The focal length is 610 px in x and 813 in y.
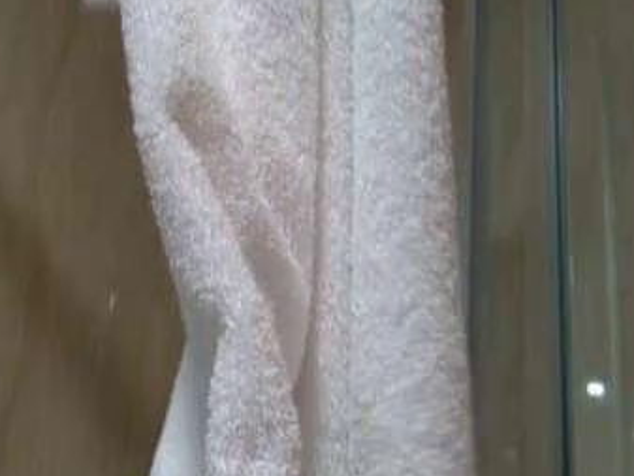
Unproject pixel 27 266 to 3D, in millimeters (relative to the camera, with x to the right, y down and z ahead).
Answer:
(-471, 33, 930)

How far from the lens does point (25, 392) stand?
866mm

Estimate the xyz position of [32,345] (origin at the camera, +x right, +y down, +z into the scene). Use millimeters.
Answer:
(-448, 126, 899)

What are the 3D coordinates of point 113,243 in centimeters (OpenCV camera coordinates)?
(-36.8, 0.7, 106.1)

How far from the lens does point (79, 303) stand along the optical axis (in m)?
0.983

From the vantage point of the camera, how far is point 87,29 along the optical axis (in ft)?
3.584

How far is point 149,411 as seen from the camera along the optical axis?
102.1 centimetres

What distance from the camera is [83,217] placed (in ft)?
3.344

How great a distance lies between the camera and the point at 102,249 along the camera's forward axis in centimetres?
104.1

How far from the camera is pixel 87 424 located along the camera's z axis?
933 millimetres

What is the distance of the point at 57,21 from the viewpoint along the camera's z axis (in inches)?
41.91

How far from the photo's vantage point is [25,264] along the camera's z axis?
929mm
